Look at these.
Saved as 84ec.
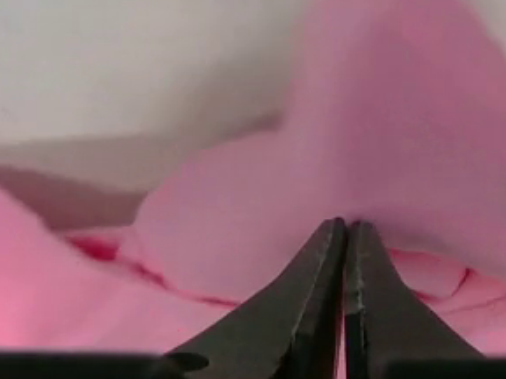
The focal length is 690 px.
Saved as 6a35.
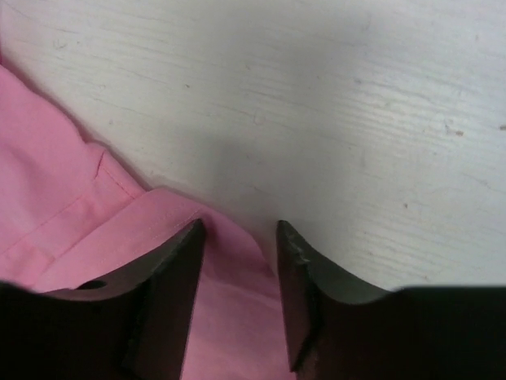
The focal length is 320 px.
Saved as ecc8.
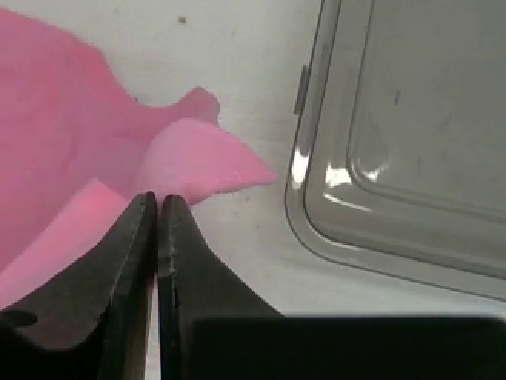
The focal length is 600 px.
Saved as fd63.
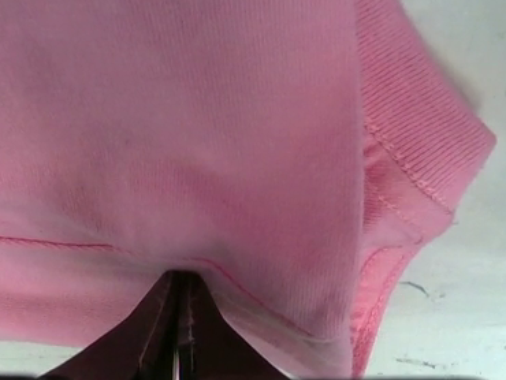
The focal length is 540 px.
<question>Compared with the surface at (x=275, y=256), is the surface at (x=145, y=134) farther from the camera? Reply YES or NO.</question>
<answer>NO</answer>
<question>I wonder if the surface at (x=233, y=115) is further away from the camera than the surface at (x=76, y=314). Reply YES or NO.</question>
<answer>NO</answer>
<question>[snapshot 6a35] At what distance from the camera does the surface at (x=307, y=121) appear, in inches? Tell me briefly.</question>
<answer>5.1 inches or so.</answer>
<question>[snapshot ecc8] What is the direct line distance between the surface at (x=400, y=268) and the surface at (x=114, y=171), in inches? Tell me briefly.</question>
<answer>Approximately 9.6 inches.</answer>
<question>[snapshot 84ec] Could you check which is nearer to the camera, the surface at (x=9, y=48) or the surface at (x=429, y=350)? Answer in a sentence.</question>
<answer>The surface at (x=429, y=350) sits closer.</answer>
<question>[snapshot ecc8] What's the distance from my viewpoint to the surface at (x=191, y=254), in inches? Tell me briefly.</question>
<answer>Depth: 4.2 inches.</answer>
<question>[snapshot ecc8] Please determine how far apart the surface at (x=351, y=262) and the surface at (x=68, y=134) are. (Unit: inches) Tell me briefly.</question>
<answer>Somewhere around 9.9 inches.</answer>
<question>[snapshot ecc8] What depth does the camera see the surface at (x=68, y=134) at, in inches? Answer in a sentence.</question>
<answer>I'd estimate 18.8 inches.</answer>
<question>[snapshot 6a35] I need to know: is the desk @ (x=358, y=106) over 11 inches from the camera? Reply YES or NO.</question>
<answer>NO</answer>
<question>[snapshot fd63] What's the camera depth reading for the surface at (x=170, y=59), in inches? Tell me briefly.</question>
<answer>About 4.0 inches.</answer>
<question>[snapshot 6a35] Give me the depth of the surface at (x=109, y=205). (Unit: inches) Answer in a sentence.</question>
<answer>I'd say 6.2 inches.</answer>
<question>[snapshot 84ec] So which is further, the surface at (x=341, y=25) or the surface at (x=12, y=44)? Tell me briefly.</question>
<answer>The surface at (x=12, y=44), I'd say.</answer>
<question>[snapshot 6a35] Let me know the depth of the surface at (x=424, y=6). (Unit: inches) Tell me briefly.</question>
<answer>Roughly 4.4 inches.</answer>
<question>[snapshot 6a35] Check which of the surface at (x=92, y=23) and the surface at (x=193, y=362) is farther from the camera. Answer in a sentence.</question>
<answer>It's the surface at (x=193, y=362).</answer>
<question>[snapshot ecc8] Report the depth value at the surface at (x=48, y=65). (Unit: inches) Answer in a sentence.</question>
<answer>The depth is 18.9 inches.</answer>
